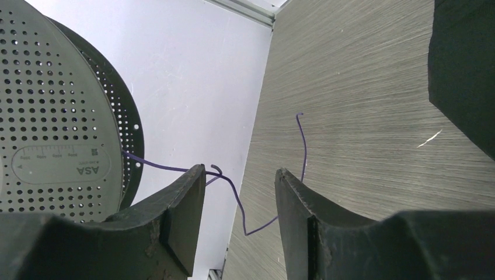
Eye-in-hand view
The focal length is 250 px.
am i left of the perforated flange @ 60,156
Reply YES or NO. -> NO.
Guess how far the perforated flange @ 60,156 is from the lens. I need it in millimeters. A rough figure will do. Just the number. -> 129
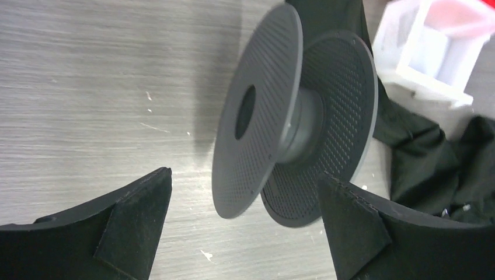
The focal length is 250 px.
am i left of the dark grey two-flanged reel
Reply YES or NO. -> YES.
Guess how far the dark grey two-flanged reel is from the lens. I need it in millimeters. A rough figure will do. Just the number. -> 175
